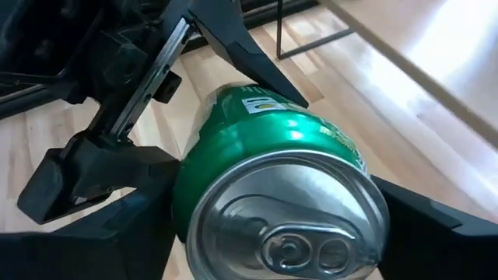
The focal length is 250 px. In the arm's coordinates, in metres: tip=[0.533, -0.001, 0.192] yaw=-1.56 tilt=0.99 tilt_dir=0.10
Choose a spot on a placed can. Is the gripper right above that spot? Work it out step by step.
Placed can: at (281, 214)
Spot straight below the gripper: (271, 179)
Error right in the image ~ 0.003 m
Error up in the image ~ -0.027 m
Image right, in the arm's axes = (cos(yaw), sin(yaw)) = (cos(-1.56), sin(-1.56)) = (0.011, -1.000)
Image up, in the arm's axes = (-sin(yaw), cos(yaw)) = (1.000, 0.011)
Move = error right * image right + error up * image up = 0.003 * (0.011, -1.000) + (-0.027) * (1.000, 0.011) = (-0.027, -0.003) m
Target = tip + move = (0.533, -0.001) + (-0.027, -0.003) = (0.506, -0.004) m
Length of the move = sqrt((-0.027)**2 + (-0.003)**2) = 0.027 m
Lined up (within 0.02 m)? 0.027 >= 0.02, so no
